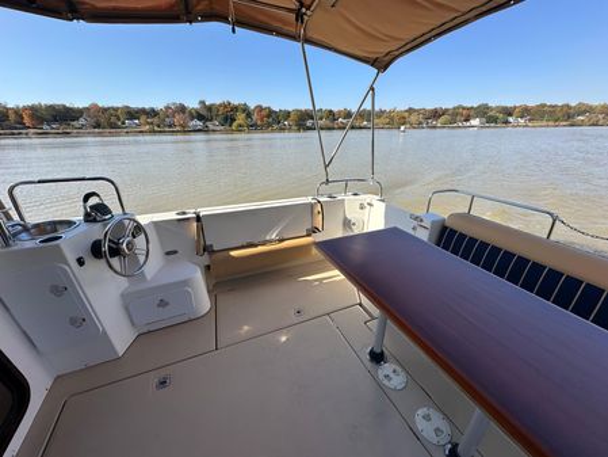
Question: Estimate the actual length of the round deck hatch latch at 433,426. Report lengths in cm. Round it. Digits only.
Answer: 16

